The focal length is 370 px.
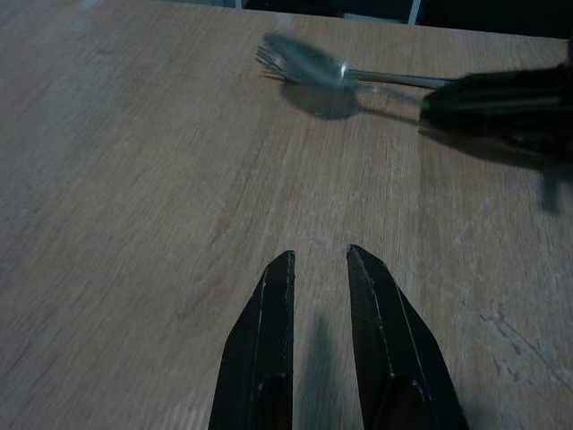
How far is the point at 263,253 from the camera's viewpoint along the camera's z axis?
0.19 meters

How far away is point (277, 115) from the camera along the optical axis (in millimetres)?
252

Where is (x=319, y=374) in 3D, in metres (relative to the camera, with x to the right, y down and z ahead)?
(0.012, 0.067, 0.153)

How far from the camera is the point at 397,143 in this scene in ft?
0.77

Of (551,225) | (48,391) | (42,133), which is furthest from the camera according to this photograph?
(42,133)

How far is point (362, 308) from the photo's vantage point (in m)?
0.09

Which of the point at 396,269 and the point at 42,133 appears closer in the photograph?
the point at 396,269

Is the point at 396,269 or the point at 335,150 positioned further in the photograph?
the point at 335,150

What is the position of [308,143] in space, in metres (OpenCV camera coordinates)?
(0.011, -0.045, 0.235)

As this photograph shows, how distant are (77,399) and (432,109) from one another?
0.798 feet

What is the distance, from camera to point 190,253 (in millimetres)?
189

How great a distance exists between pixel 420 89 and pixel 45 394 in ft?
0.92

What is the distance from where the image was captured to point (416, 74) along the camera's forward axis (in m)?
0.28

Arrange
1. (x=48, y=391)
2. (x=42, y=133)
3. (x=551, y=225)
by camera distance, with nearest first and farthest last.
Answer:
(x=48, y=391) < (x=551, y=225) < (x=42, y=133)

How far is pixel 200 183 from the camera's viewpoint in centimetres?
21.7

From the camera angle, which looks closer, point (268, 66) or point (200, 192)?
point (200, 192)

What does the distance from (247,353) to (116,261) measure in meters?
0.14

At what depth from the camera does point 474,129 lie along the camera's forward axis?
22.5 cm

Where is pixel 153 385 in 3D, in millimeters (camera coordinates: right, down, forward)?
(-58, 72, 154)

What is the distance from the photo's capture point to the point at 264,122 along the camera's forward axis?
24.8cm

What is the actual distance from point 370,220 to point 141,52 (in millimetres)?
241

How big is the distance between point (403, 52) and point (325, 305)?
0.23 m

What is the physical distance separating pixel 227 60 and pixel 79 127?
12.3 cm
